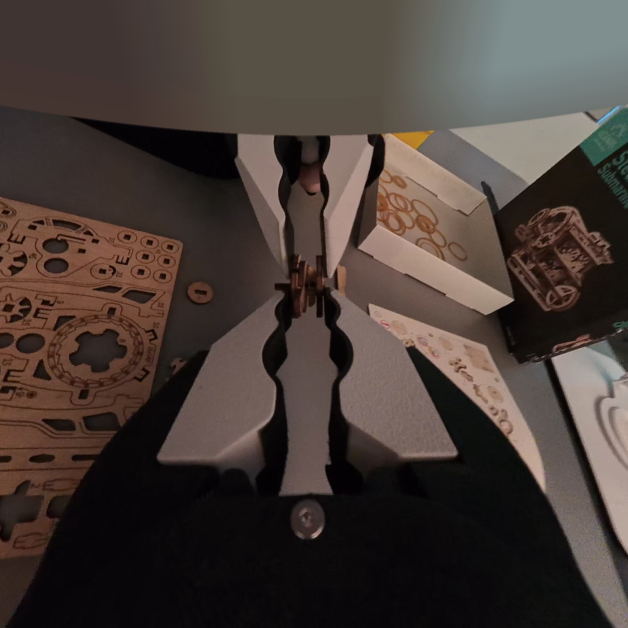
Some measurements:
**Question:** Report the point-to-point distance between the surface at (554, 315) and the surface at (215, 287). (Unit: inches) Digits only.
**Answer:** 12.1

**Question:** Tell me if the surface at (215, 287) is nearer to the camera than 4 in. (yes/no)
**Answer:** No.

**Question:** Which one is more distant from the lens: the surface at (210, 409) or the surface at (241, 153)?
**Answer:** surface at (241, 153)

**Question:** Looking at this photo, what's the depth of the surface at (570, 378), in inches? Digits only.
**Answer:** 12.9

**Question:** Estimate depth: the surface at (270, 289). (Unit: inches) Digits only.
**Answer:** 8.5

**Question:** distance the surface at (210, 409) and the surface at (270, 289)
(Unit: inches) Digits only.
**Answer:** 5.8

**Question:** From the viewpoint of this shot, is the surface at (349, 372) under 5.3 in away? (yes/no)
**Answer:** Yes.

**Question:** Does the surface at (554, 315) sit beyond the 20 in mark from the camera? (yes/no)
**Answer:** No.

